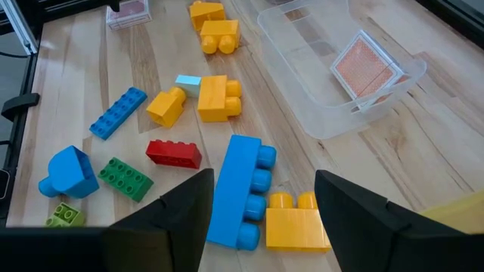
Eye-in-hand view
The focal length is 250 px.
**Question:** Cropping away the lower part of the picture bit by bit, which of the yellow plastic brick at column 295, row 230 or the long blue plastic brick at column 118, row 112 is the last to remain?
**Answer:** the long blue plastic brick

**Question:** From the camera's spot, on which side of the yellow plastic brick at column 295, row 230 should I tell someone to look for the long blue plastic brick at column 118, row 112, left or right?
**Answer:** left

**Question:** If a radar at the camera scanned the scene, which of the long blue plastic brick at column 118, row 112 or the yellow plastic brick at column 295, row 230 would give the shorter echo delay?
**Answer:** the yellow plastic brick

**Question:** From the camera's view, to which side is the long blue plastic brick at column 118, row 112 displaced from the gripper, right or left?
**Answer:** left

